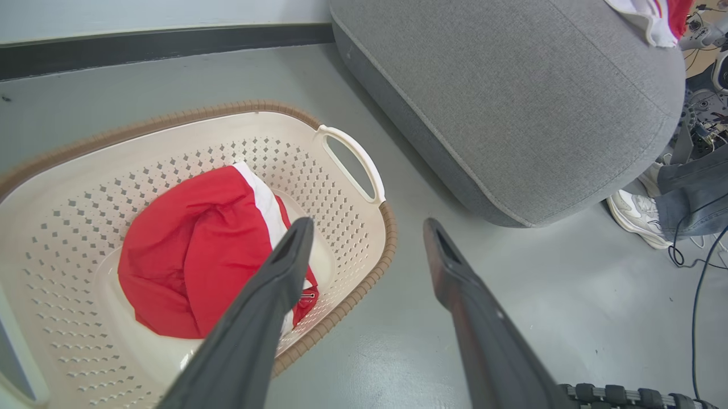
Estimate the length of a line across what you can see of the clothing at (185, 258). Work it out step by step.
Physical size: about 19.4 cm
Opposite edges: (137, 320), (252, 173)
Size in the image = sqrt((252 - 137)^2 + (320 - 173)^2) = 187 px
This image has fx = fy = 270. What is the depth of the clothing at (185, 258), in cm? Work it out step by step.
Distance = focal length * physical size / size in the image = 270 * 19.4 / 187 = 28.0 cm
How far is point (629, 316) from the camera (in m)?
0.617
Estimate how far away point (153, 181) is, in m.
0.268
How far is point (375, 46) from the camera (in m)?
0.444
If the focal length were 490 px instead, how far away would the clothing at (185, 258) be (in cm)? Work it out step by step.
Distance = focal length * physical size / size in the image = 490 * 19.4 / 187 = 50.8 cm
